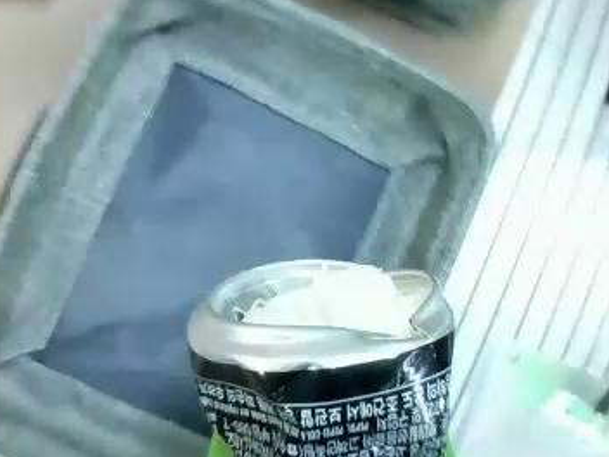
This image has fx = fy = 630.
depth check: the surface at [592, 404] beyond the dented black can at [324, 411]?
yes
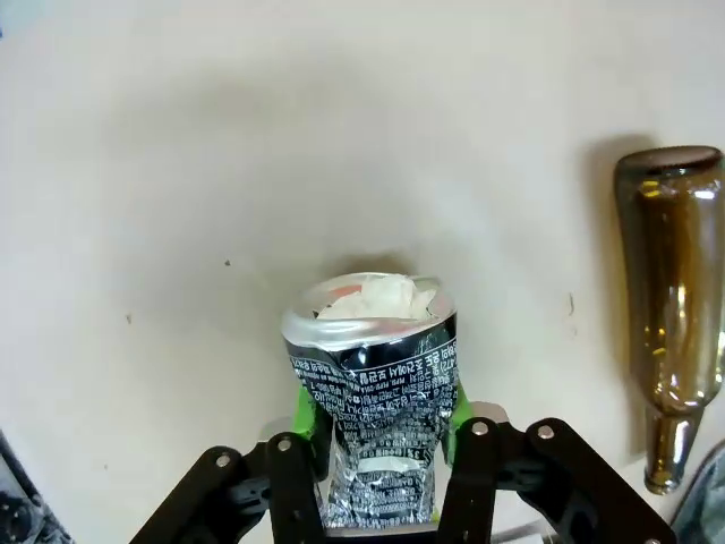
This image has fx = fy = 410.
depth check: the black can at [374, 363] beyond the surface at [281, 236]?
no
